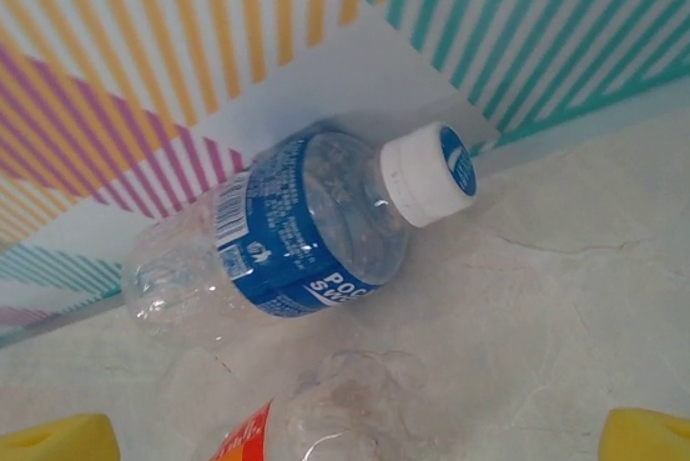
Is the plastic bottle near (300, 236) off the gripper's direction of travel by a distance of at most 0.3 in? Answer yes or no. no
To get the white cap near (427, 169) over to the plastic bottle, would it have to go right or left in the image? left
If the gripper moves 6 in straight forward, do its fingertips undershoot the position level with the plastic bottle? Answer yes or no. no
